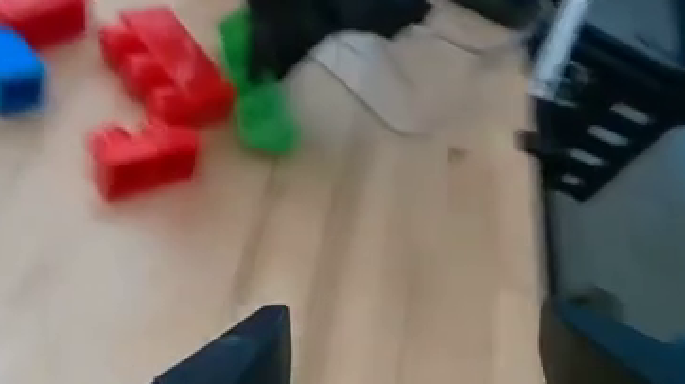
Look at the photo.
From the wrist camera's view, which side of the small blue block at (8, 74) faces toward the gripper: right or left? right
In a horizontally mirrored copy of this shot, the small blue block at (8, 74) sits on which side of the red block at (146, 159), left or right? right
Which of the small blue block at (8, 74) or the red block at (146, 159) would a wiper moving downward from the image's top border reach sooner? the small blue block
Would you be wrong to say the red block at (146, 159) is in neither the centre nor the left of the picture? yes
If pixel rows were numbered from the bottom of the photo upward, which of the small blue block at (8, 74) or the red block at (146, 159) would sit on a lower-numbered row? the red block
